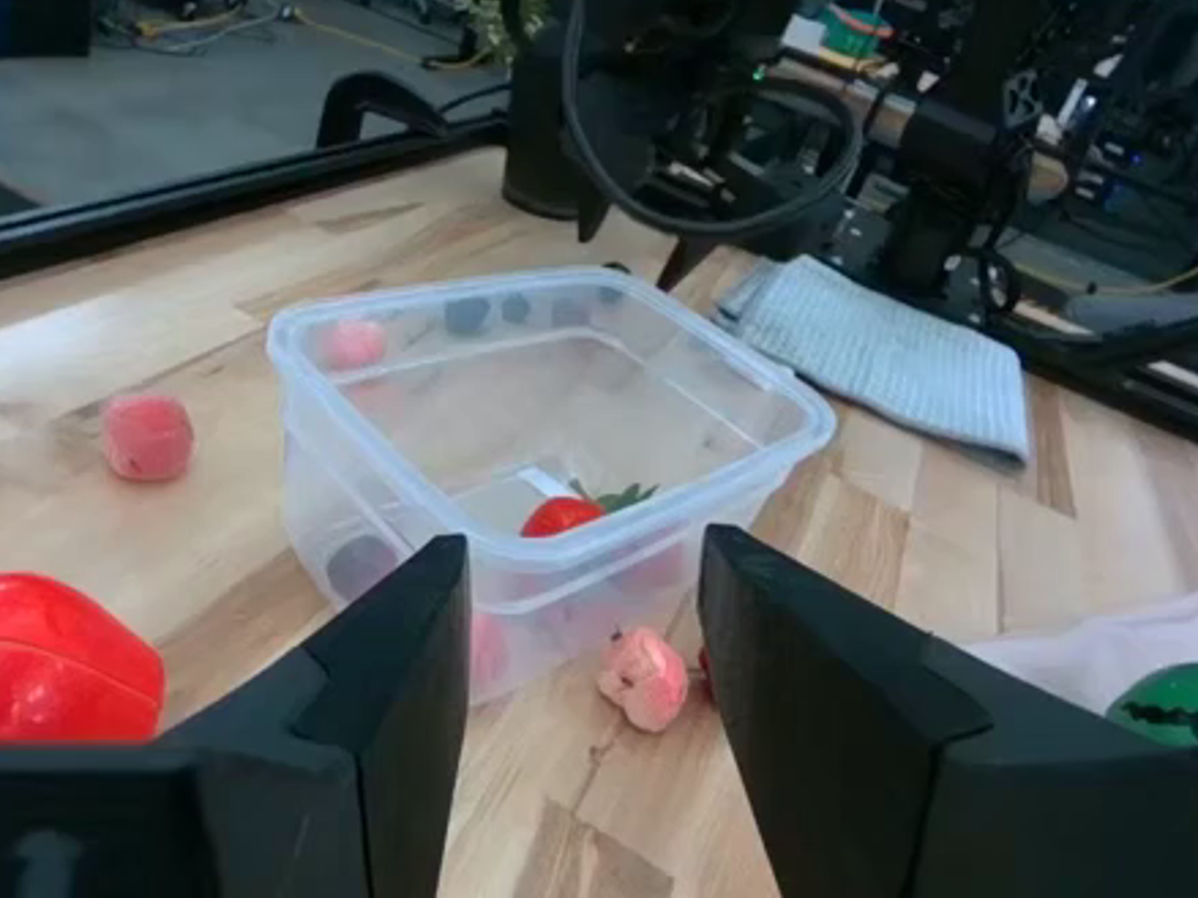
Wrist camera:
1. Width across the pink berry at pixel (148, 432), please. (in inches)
I'd say 1.1 in.
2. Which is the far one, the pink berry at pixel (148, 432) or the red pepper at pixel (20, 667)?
It's the pink berry.
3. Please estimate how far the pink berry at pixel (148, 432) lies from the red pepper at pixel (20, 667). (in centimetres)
The distance is about 12.8 cm.
